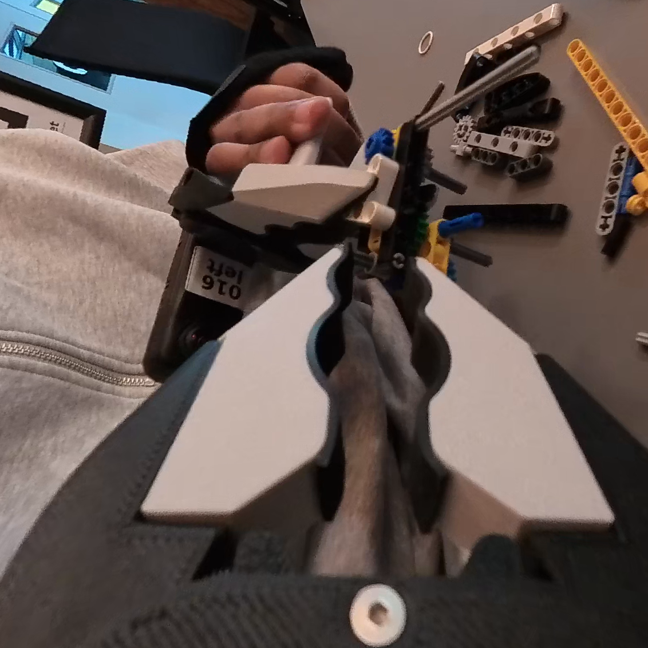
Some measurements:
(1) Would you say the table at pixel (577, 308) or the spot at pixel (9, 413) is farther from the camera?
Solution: the spot at pixel (9, 413)
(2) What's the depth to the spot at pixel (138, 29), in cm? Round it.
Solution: 120 centimeters
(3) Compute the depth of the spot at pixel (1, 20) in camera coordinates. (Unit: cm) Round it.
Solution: 418 centimeters
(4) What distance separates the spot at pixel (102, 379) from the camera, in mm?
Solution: 288 millimeters
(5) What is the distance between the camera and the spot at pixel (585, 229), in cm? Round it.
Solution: 19 centimeters
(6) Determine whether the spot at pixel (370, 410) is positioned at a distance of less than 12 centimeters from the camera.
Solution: nope
